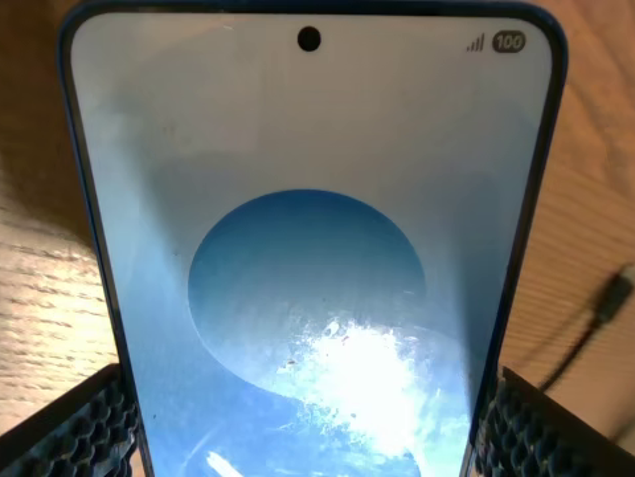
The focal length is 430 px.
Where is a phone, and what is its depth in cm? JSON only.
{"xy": [312, 137], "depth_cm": 6.8}
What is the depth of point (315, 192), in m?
0.071
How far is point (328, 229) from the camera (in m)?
0.073
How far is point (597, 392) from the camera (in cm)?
28.4
